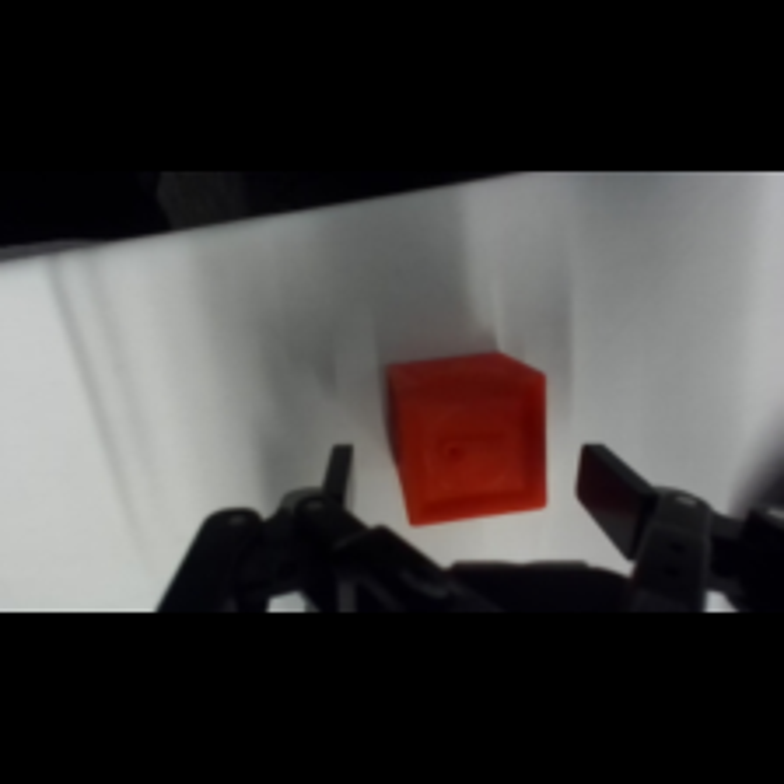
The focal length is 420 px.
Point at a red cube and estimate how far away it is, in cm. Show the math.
Position in the image: (467, 439)
Edge pixels: (393, 445), (543, 428)
Apparent span = sqrt((543 - 393)^2 + (445 - 428)^2) = 151 px
True span: about 5.7 cm
Distance = focal length * true span / apparent span = 420 * 5.7 / 151 = 15.9 cm
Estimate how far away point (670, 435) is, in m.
0.214
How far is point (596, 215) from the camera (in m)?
0.188
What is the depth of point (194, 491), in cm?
20.9
